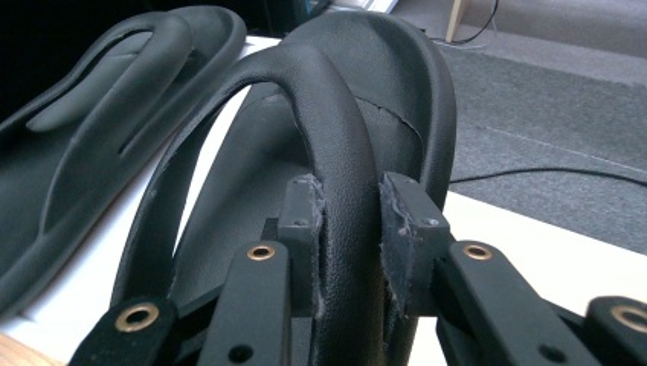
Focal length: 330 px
Out of the point at column 606, row 197 and the point at column 482, row 221, closest to the camera is the point at column 482, row 221.
Measured from the camera, the point at column 626, row 157 is 107.5 centimetres away.
The camera depth at the point at column 345, row 250 is 8.9 centimetres.
From the viewpoint of this photo, the point at column 547, row 205 is 102.3 centimetres away.
From where the picture was taken, the point at column 463, row 133 is about 119.1 centimetres away.
The Euclidean distance from the point at column 547, row 205 to the point at column 606, row 197 measures 18.1 centimetres.
